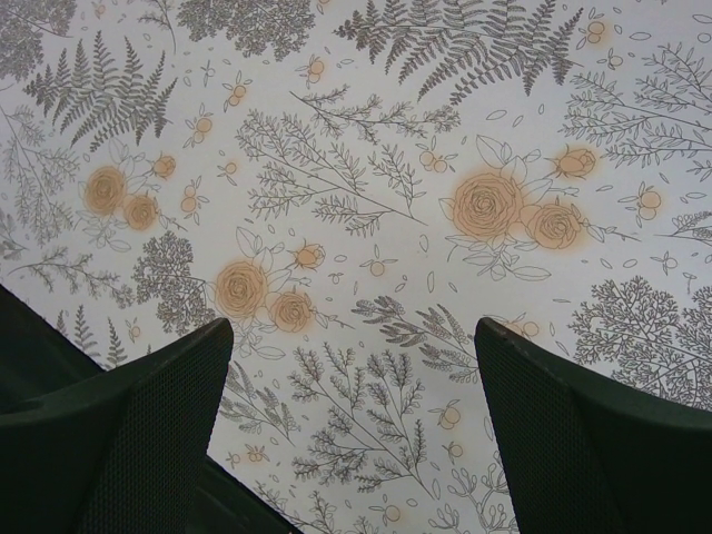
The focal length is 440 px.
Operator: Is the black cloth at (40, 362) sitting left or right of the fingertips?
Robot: Left.
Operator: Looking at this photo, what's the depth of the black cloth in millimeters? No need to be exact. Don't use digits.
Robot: Three hundred thirty-nine millimetres.
